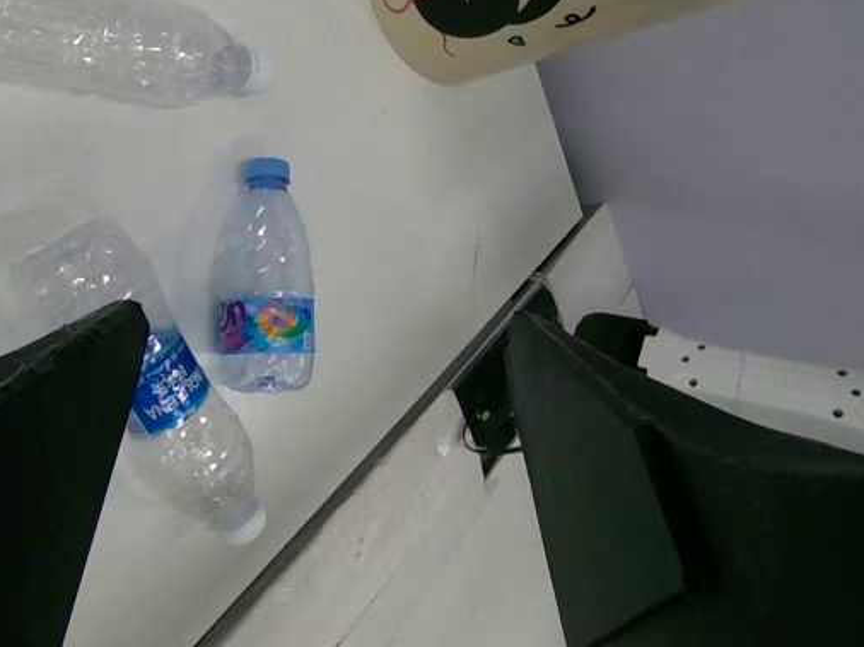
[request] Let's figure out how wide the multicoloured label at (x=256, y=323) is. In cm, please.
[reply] 4 cm
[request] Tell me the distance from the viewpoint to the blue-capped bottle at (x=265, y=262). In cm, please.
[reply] 45 cm
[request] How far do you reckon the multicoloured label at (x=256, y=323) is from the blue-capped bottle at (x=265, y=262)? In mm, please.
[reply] 43 mm
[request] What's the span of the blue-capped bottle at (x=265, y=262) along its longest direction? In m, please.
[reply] 0.16 m
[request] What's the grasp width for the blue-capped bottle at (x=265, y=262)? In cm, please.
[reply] 7 cm
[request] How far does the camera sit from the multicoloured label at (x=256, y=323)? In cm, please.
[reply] 43 cm
